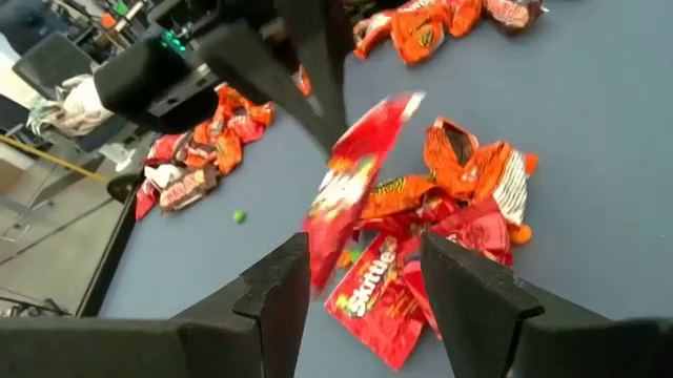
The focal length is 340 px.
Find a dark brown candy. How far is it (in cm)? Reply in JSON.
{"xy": [512, 15], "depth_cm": 31.6}
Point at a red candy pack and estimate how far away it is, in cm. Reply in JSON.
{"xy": [361, 150], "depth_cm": 14.9}
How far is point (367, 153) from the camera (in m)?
0.15
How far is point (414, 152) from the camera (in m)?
0.30
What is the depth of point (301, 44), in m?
0.16
